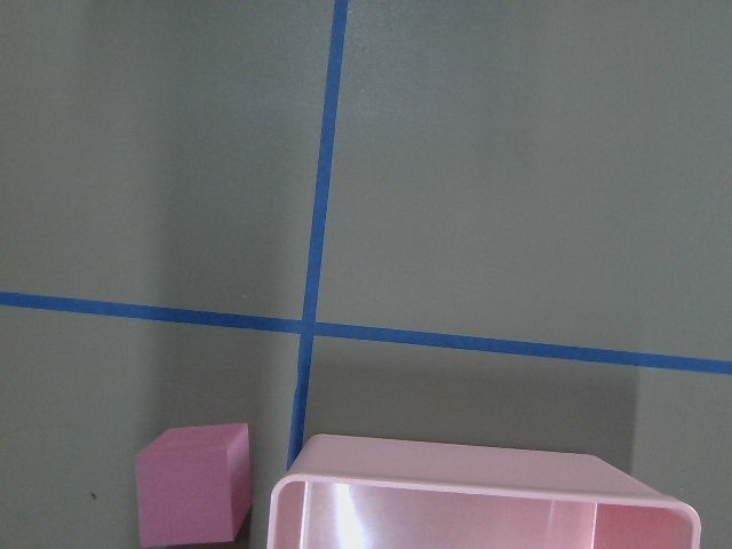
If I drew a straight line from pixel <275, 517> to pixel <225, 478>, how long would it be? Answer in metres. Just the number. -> 0.060
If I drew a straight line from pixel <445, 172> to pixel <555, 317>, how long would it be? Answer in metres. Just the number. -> 0.139
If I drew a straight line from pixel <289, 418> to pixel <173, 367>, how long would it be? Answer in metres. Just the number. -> 0.096
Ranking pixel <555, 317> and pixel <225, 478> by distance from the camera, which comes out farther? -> pixel <555, 317>
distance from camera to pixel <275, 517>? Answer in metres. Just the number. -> 0.294
